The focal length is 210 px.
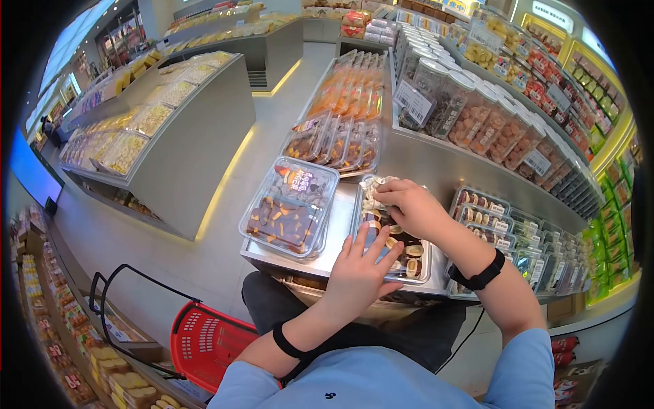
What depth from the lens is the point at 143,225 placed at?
3.222ft

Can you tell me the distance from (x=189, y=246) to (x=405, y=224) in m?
1.248

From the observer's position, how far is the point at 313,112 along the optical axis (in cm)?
64.5

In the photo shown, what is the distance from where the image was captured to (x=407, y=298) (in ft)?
2.846

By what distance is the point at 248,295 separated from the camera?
1.922 ft

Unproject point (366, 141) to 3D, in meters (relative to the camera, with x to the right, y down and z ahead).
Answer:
(0.103, -0.197, 0.551)

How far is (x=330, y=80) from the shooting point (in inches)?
29.70

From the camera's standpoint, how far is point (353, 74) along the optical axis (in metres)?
0.718

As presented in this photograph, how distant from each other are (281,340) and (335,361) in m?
0.120

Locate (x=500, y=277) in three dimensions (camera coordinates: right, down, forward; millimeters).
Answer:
(246, 92, 216)

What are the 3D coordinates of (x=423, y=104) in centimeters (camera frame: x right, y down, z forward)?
(17.5, -20.2, 32.4)

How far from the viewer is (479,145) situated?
371 mm

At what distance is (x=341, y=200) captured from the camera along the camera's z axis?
1.809 feet

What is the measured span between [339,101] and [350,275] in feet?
1.814

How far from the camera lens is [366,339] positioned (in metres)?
0.490

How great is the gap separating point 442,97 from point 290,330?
20.05 inches
